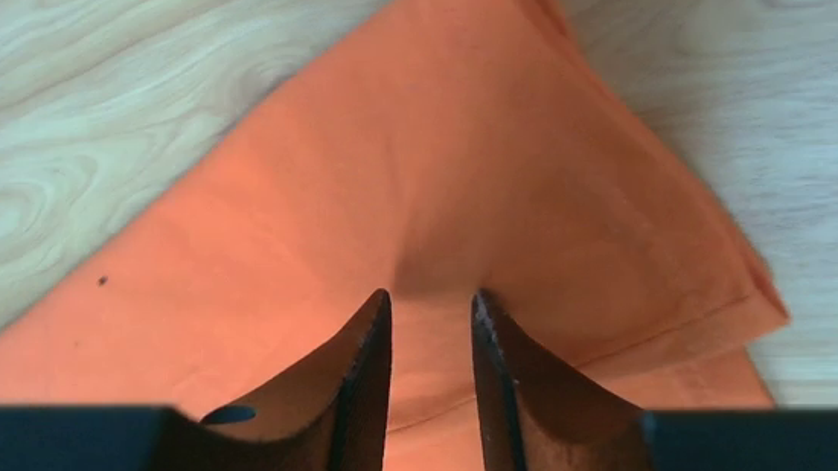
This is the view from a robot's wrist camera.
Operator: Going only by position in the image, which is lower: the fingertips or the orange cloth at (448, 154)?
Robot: In the image, the fingertips appear lower than the orange cloth at (448, 154).
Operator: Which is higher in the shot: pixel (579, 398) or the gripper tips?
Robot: The gripper tips are higher in the shot.
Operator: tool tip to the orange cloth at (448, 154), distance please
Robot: 39mm in a straight line.
